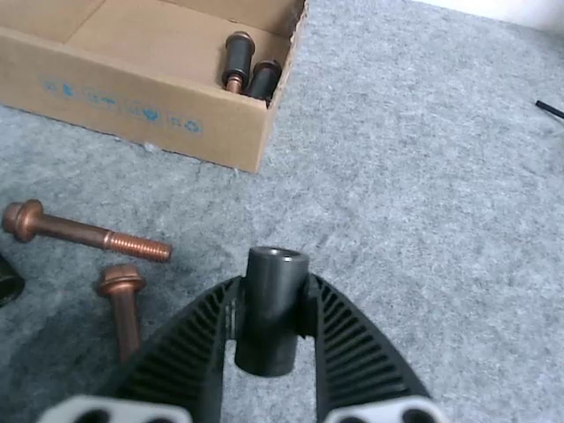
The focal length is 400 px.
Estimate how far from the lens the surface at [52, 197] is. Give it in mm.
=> 203 mm from the camera.
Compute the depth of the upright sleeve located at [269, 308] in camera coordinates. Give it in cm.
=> 12.1 cm or so.
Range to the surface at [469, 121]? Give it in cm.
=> Approximately 30.0 cm.
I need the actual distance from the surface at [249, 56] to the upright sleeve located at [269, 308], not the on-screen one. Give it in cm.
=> Roughly 20.4 cm in a straight line.
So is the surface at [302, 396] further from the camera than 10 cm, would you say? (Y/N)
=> Y
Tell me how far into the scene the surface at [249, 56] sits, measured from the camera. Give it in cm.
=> 27.2 cm or so.
